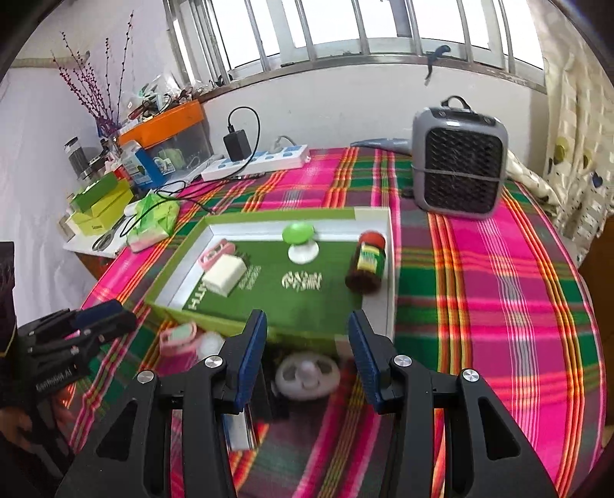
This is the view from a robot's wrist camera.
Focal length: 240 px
If this photo were flipped top-to-bottom, on which side of centre would the pink case @ (179, 337) be: left or right? left
After rotating the image 360 degrees, does the green-topped white knob appear to the left of the grey fan heater? yes
Which side border of the image, left or right, has more space between it and the pink clip? right
If the grey fan heater were stacked directly on top of the pink clip, which way would the grey fan heater have to shift sideways in the image: right or left? left
If something is placed just left of the brown red-capped bottle @ (367, 264) in the picture, is it on the side of the brown red-capped bottle @ (367, 264) that faces the white cap @ (211, 343)? yes
Treating the picture as a map oriented with south at the top, which is further south: the white round disc or the green-topped white knob? the green-topped white knob
